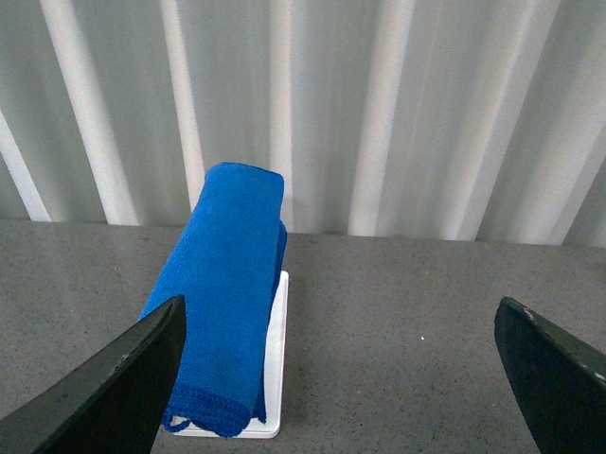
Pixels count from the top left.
**What's the front-to-back distance from point (421, 326) to point (591, 283), relative to the camera?**
9.9 cm

**Depth of point (133, 93) from the viewer?**
57.8 cm

**Find the distance between point (591, 283) and point (38, 266).**
86.1 cm

